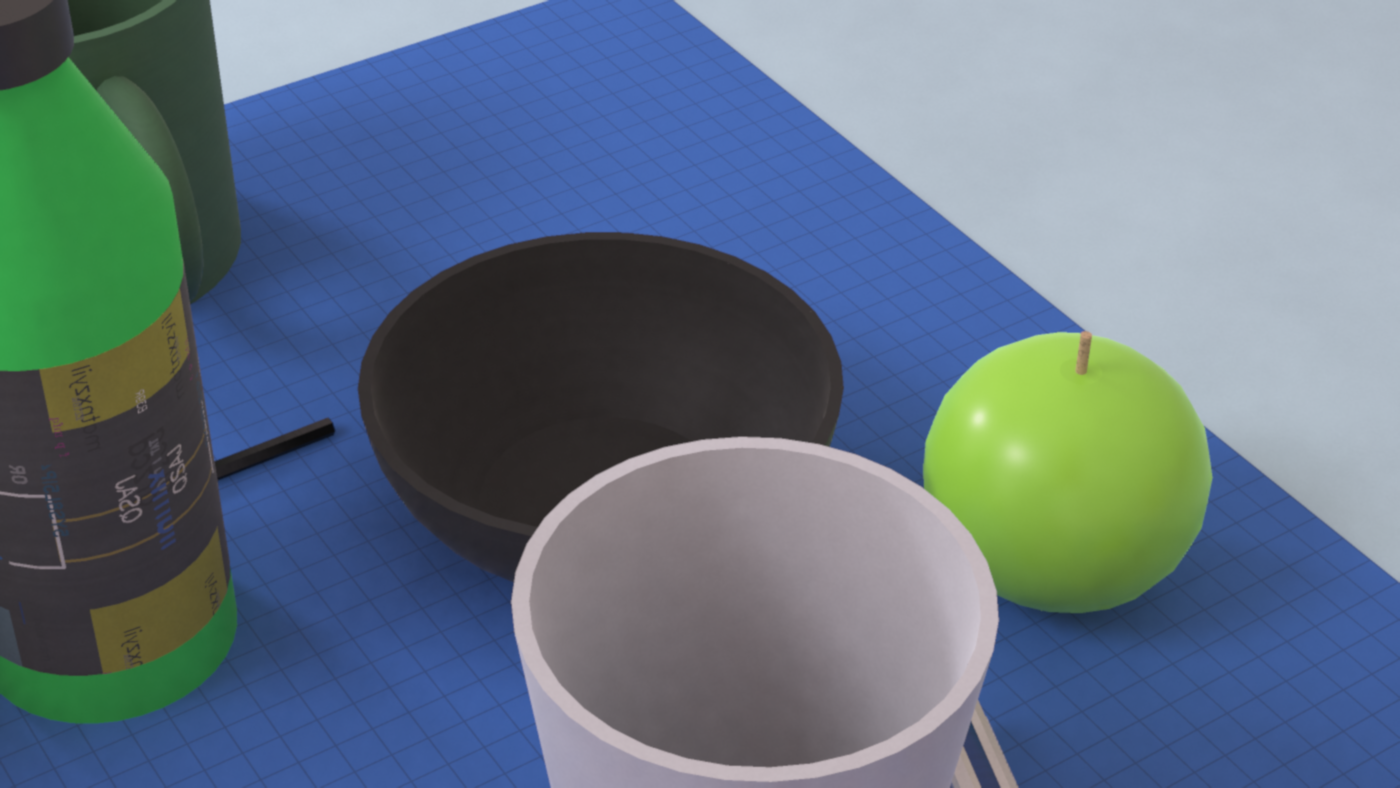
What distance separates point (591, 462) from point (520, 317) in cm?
4.1

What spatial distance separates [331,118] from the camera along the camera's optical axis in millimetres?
705

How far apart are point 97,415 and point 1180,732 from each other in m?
0.239

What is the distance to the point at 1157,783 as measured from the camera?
1.687ft

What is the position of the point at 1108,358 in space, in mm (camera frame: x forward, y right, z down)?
(531, 90, -8)

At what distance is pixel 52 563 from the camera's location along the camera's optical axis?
49.2 cm

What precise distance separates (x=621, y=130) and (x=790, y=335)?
149 mm

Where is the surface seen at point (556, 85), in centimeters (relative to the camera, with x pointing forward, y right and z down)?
(72.0, -4.3, -9.2)

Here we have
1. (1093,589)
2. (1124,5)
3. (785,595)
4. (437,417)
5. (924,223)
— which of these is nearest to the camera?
(785,595)

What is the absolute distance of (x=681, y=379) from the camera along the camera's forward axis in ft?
1.953

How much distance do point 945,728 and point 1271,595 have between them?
0.614ft

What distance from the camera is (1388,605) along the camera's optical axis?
556 mm

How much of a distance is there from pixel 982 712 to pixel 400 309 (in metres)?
0.167

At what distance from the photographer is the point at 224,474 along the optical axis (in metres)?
0.582

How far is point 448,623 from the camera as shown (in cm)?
54.8

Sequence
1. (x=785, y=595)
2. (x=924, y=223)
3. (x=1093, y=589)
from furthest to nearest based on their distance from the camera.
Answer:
1. (x=924, y=223)
2. (x=1093, y=589)
3. (x=785, y=595)

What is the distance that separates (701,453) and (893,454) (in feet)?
0.521

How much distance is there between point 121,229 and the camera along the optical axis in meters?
0.457

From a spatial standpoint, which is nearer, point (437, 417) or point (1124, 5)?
point (437, 417)

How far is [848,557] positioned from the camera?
1.478ft

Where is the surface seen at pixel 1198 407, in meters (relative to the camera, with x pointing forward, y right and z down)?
(0.612, 0.126, 0.003)

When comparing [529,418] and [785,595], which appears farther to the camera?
[529,418]

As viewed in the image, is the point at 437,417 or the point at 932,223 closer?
the point at 437,417
